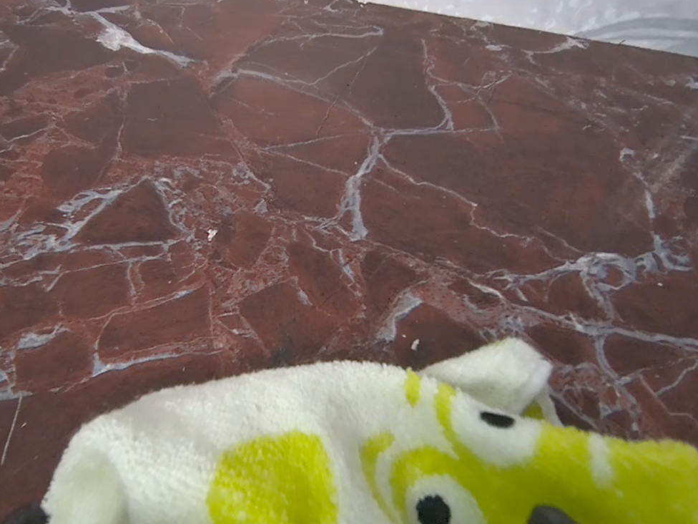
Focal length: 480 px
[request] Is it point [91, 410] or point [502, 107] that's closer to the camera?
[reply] Point [91, 410].
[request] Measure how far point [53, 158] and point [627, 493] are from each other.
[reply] 25.7 cm.
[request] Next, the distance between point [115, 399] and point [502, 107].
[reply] 28.1 cm.
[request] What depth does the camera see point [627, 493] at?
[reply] 11.7 cm.
